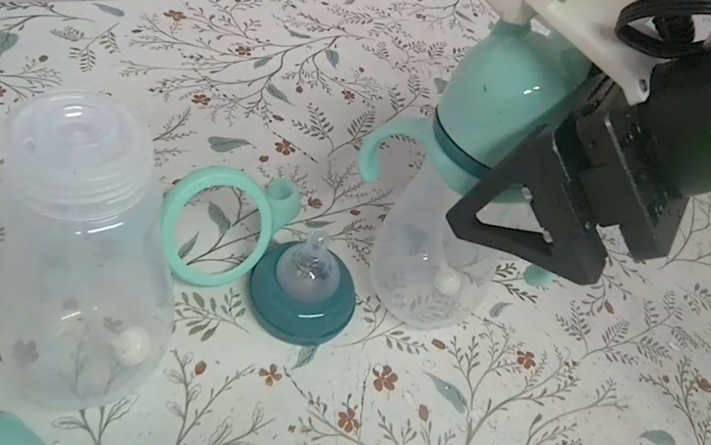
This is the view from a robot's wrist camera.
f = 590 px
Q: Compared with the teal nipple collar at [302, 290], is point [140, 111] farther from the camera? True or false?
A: true
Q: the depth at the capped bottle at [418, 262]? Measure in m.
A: 0.367 metres
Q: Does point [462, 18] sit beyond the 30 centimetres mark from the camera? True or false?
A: true
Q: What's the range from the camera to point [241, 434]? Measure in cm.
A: 31.3 centimetres
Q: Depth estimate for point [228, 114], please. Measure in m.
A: 0.481 metres
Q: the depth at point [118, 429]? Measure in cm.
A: 30.1 centimetres
